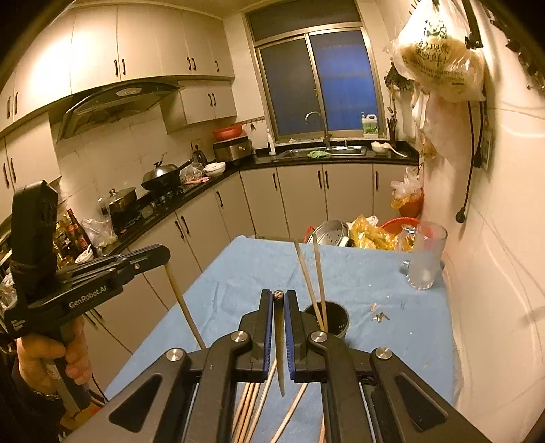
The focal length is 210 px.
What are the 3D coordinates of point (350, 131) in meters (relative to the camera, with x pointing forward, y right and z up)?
(1.677, 0.698, 1.018)

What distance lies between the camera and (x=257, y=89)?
5.540 ft

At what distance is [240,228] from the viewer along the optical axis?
1810 millimetres

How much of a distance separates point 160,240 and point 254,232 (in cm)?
106.3

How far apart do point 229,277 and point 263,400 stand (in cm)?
37.1

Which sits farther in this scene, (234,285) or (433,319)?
(234,285)

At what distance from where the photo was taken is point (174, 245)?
1.185 m

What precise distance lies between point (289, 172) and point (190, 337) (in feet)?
4.485

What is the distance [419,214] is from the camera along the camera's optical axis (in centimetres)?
110.7

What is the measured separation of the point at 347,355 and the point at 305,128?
7.066 ft

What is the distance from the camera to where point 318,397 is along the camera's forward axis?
278mm

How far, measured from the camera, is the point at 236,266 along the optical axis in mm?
630

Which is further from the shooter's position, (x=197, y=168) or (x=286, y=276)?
(x=197, y=168)

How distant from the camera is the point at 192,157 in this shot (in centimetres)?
181.3

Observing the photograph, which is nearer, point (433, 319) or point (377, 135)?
point (433, 319)

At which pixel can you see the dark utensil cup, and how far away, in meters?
[327,322], 0.353 meters

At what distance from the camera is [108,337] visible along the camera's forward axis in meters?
0.757

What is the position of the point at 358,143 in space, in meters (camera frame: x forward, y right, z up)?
(1.631, 0.741, 0.871)

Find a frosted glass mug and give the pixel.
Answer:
[426,259]
